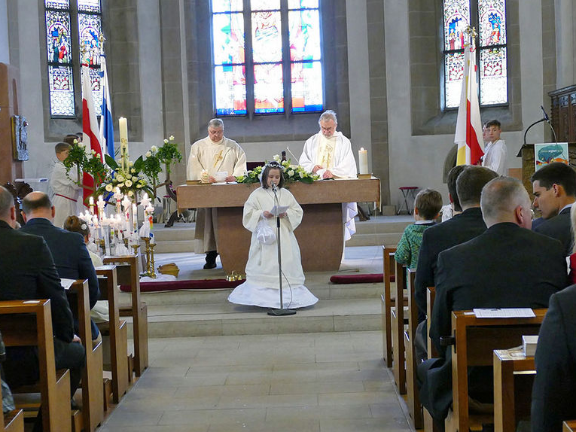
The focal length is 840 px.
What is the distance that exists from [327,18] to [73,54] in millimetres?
4774

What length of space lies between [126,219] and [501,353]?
6.09 m

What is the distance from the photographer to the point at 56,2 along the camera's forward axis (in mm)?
15226

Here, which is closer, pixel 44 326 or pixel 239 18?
pixel 44 326

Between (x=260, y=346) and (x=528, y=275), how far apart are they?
3.77 meters

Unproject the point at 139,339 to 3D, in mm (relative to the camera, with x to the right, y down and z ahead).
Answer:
(-1065, 884, 6030)

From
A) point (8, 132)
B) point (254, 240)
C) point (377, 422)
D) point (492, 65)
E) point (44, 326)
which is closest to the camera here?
point (44, 326)

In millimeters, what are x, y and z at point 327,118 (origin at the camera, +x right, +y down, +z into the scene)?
(450, -1121, 9711)

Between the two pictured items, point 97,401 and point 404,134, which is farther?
point 404,134

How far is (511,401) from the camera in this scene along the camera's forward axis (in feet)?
8.21

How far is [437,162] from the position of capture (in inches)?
606

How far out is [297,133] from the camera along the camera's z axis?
15.9 meters

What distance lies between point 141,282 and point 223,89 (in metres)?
8.38

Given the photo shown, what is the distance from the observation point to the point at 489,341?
3.19 metres

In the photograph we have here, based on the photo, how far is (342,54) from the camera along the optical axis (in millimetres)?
15786

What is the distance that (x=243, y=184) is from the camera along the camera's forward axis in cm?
875

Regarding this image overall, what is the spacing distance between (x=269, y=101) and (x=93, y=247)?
8.70 meters

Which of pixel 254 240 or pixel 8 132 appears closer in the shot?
pixel 254 240

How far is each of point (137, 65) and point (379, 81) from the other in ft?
14.7

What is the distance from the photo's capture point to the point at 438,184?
15.3m

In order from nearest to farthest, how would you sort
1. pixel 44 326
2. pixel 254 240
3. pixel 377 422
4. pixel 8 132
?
pixel 44 326 < pixel 377 422 < pixel 254 240 < pixel 8 132

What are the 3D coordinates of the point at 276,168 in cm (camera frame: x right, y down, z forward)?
(-10, -42, 756)

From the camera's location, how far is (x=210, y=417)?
482 cm
